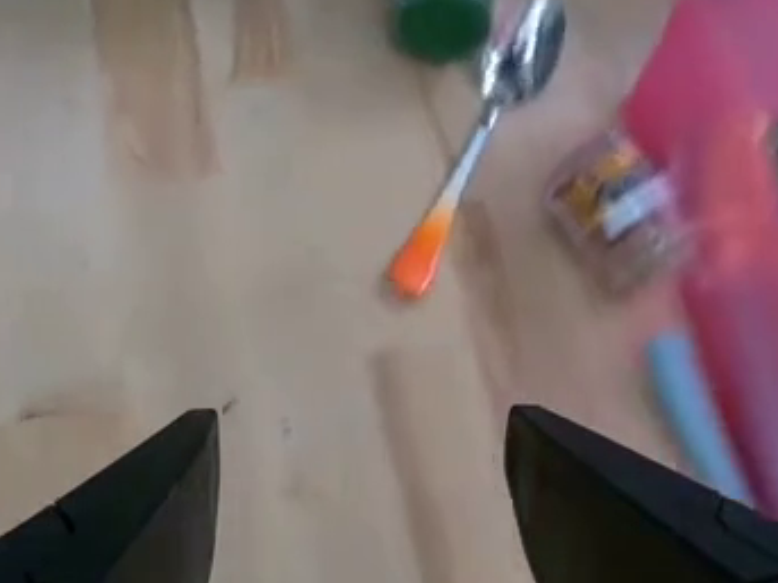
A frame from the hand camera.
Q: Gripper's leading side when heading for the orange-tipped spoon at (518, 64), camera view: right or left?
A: Right.
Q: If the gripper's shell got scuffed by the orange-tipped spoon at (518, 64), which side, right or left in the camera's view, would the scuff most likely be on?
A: Right.
